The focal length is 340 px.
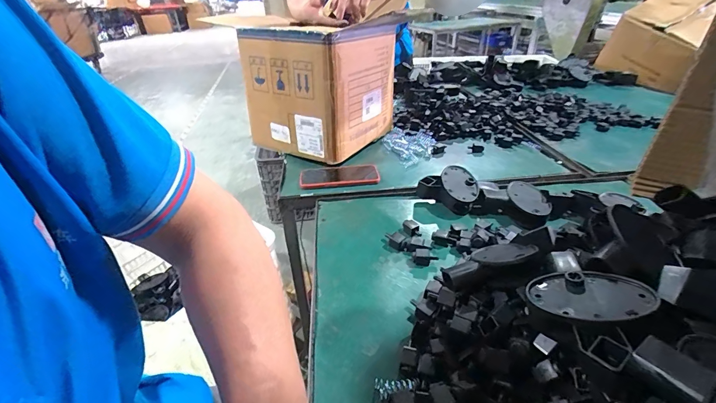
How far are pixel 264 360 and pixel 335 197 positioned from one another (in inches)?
17.61

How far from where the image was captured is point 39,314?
166mm

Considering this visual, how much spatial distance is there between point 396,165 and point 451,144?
15.7 cm

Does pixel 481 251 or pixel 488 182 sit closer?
pixel 481 251

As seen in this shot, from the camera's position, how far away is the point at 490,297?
0.398m

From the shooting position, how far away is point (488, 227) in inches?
21.27

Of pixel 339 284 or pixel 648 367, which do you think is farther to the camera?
pixel 339 284

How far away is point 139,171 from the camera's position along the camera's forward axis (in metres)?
0.220

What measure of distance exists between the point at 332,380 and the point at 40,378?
0.257 meters

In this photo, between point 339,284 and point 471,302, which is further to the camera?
point 339,284

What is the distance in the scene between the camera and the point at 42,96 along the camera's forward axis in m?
0.187

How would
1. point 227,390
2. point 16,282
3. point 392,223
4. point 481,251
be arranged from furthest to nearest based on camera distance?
point 392,223
point 481,251
point 227,390
point 16,282

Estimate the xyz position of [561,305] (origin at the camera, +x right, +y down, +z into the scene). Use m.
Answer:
(0.181, 0.093, 0.307)

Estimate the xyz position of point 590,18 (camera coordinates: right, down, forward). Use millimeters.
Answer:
(1134, -893, 1677)

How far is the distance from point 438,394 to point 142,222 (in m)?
0.282

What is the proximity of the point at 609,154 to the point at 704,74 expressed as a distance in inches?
16.15

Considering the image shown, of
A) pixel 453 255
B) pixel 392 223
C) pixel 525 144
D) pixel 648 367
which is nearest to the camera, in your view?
pixel 648 367

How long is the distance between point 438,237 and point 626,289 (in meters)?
0.250

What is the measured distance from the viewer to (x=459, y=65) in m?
1.224

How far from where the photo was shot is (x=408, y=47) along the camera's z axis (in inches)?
51.54

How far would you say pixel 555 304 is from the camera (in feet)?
1.019

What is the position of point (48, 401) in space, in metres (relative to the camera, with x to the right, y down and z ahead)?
(-0.155, 0.100, 0.172)

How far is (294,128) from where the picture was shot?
763 mm
